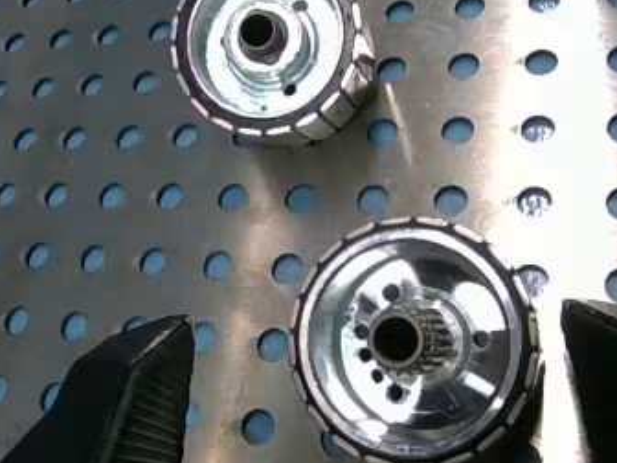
the spot at column 0, row 353 distance to camera - 193 mm
sensor-to-spot at column 59, row 357 distance - 186 mm
the spot at column 61, row 326 rearward offset from the spot at column 524, row 412 - 49 mm
the spot at column 289, row 81 observed depth - 173 mm
